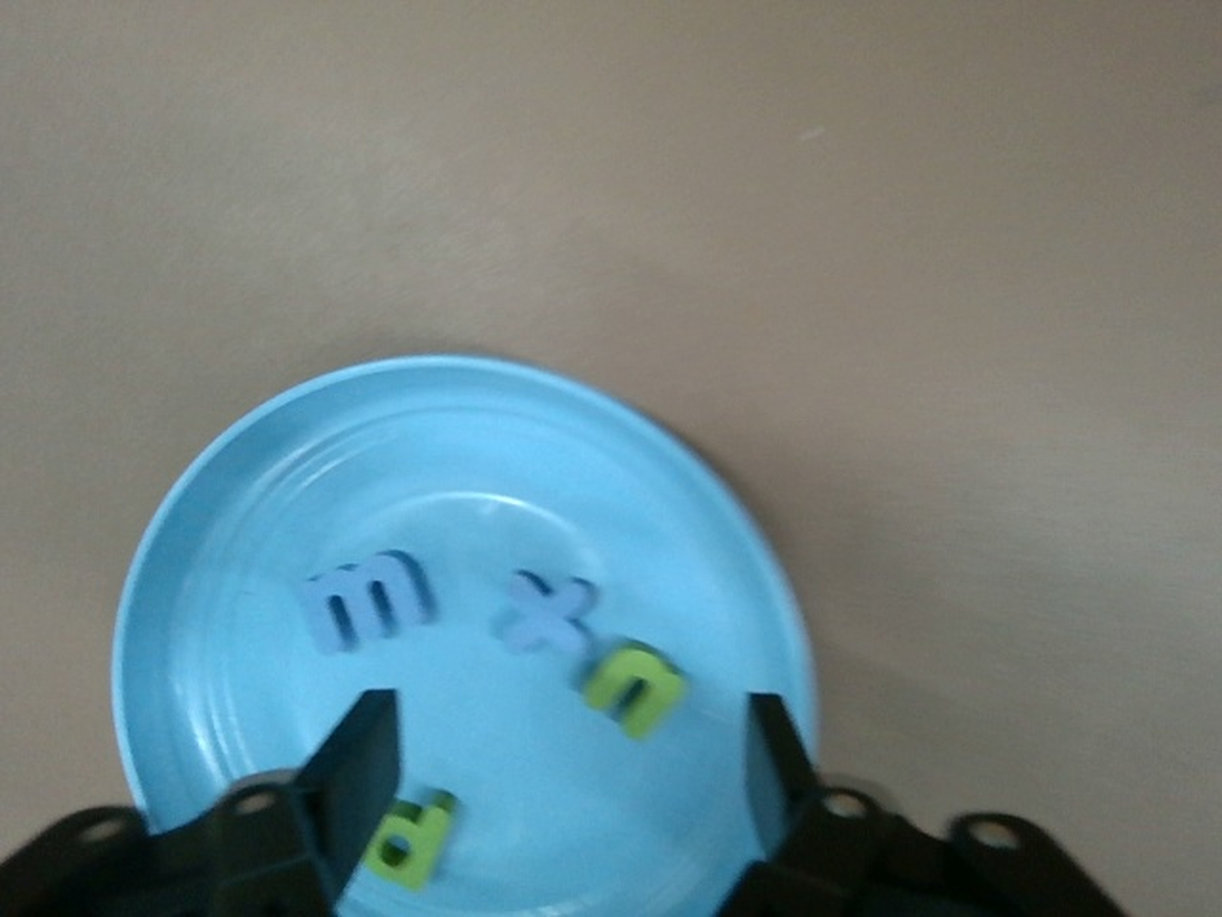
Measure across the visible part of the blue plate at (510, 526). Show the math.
True span ≈ 19.2 cm
Edge pixels: (117, 636), (804, 636)
Span in pixels = 804 − 117 = 687 px
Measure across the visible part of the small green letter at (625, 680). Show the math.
True span ≈ 2.3 cm
Edge pixels: (603, 663), (665, 712)
Span in pixels = √((665 − 603)² + (712 − 663)²) = 79 px
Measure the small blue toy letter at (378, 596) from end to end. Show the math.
True span ≈ 3.7 cm
Edge pixels: (307, 622), (424, 581)
Span in pixels = √((424 − 307)² + (622 − 581)²) = 124 px
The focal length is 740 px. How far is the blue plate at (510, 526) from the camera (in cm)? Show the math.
Distance = focal length × true span ÷ span in pixels = 740 × 19.2 ÷ 687 = 20.7 cm
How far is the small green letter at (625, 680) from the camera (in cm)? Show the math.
Distance = focal length × true span ÷ span in pixels = 740 × 2.3 ÷ 79 = 21.5 cm
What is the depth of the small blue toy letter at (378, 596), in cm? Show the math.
Distance = focal length × true span ÷ span in pixels = 740 × 3.7 ÷ 124 = 22.1 cm
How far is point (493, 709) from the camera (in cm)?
22.6
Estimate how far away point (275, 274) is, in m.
0.221
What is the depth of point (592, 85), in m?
0.209
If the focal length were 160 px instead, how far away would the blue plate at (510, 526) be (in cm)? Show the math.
Distance = focal length × true span ÷ span in pixels = 160 × 19.2 ÷ 687 = 4.5 cm
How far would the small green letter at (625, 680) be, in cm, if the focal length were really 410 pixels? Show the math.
Distance = focal length × true span ÷ span in pixels = 410 × 2.3 ÷ 79 = 11.9 cm
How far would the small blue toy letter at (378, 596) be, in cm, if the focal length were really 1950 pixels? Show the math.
Distance = focal length × true span ÷ span in pixels = 1950 × 3.7 ÷ 124 = 58.2 cm
